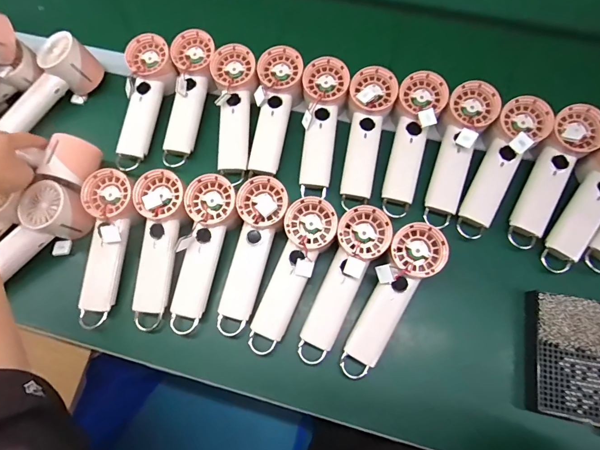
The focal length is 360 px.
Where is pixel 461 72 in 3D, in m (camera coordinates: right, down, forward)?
(0.395, -0.371, 0.884)

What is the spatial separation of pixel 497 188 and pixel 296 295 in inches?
11.63

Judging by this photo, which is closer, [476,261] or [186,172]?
[476,261]

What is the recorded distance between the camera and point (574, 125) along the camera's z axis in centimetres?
45.4

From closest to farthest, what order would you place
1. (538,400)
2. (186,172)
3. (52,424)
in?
(52,424) → (538,400) → (186,172)

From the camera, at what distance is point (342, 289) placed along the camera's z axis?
43.4 cm

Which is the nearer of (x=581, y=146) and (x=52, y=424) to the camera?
(x=52, y=424)

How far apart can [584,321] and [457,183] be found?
214mm

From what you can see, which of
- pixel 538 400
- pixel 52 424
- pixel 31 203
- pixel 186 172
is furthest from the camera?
pixel 186 172

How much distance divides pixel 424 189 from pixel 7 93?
0.623 metres

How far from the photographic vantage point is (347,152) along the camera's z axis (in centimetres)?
49.5

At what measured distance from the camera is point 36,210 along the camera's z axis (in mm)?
441

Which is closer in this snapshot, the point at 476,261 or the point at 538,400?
the point at 538,400

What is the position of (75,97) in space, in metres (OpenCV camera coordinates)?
(-0.349, -0.197, 0.559)

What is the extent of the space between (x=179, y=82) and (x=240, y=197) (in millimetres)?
200

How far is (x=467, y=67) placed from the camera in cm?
86.1

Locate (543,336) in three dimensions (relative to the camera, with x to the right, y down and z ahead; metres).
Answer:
(0.283, 0.130, 0.414)

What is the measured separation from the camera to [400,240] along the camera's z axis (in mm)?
424

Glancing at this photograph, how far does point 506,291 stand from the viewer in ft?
1.500

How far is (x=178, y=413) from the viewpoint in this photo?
1.035 metres

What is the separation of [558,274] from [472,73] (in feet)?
1.986

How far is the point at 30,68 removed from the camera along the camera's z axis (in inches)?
20.73

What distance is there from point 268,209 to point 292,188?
7.9 centimetres
